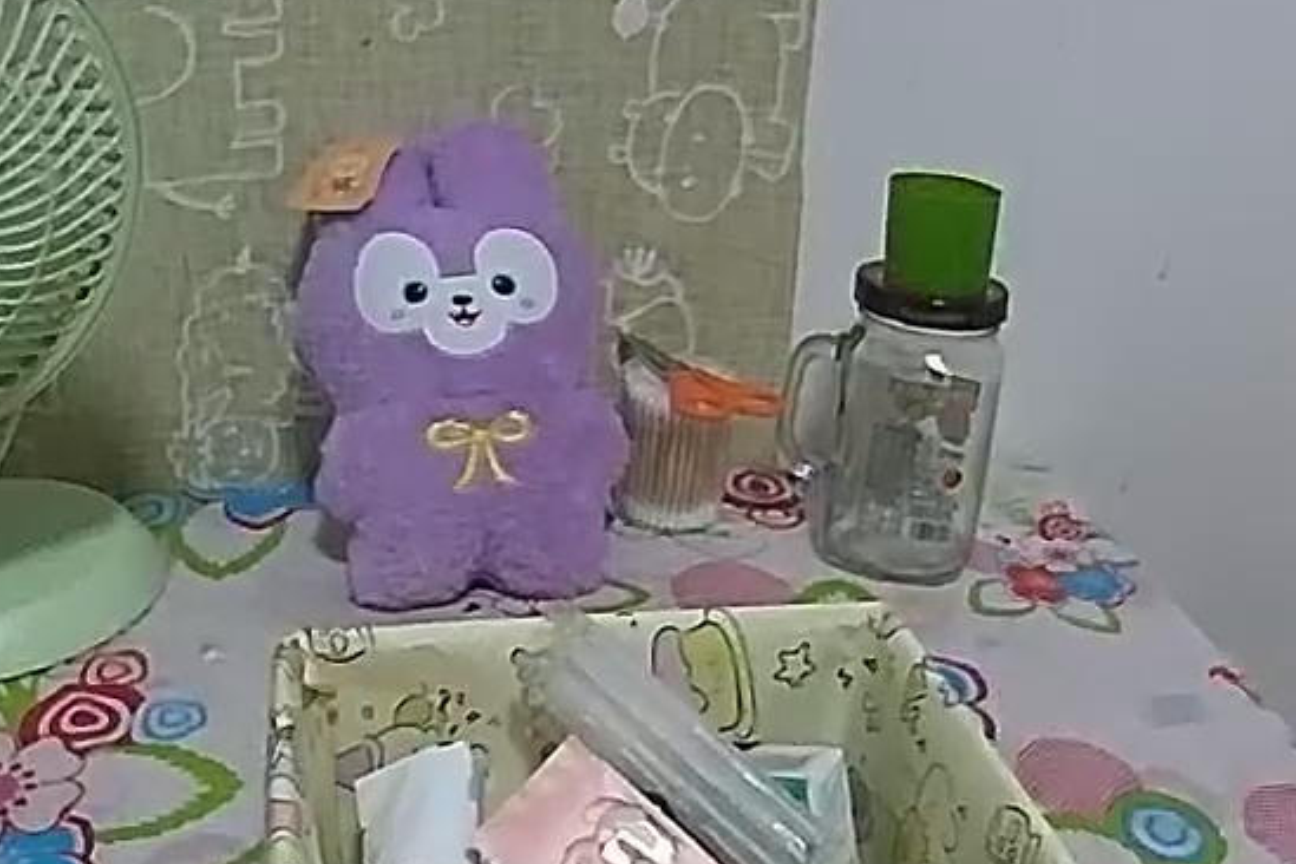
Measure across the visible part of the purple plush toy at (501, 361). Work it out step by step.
Actual size: about 13.2 cm
Edges: (315, 386), (606, 348)
Size in pixels = sqrt((606 - 315)^2 + (386 - 348)^2) = 293 px
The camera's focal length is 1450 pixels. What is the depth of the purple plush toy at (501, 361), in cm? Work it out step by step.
Distance from the camera = focal length * actual size / size in pixels = 1450 * 13.2 / 293 = 65.3 cm
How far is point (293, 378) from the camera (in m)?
0.733
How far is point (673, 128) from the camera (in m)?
0.688
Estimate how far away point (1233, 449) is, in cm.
81.1
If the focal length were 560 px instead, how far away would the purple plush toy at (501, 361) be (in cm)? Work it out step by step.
Distance from the camera = focal length * actual size / size in pixels = 560 * 13.2 / 293 = 25.2 cm
